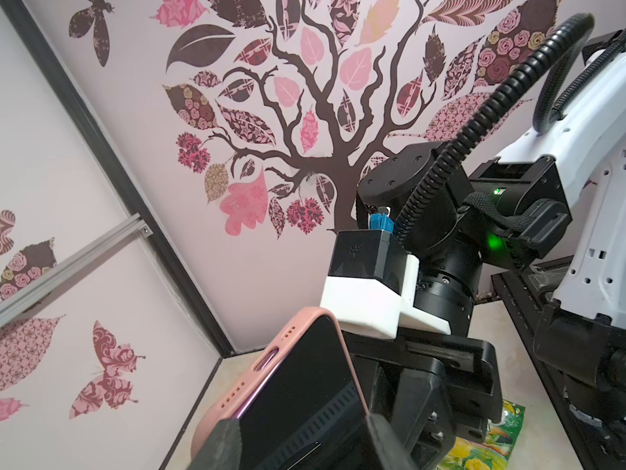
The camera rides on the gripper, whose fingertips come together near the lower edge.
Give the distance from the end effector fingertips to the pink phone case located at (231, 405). 2.4 centimeters in a straight line.
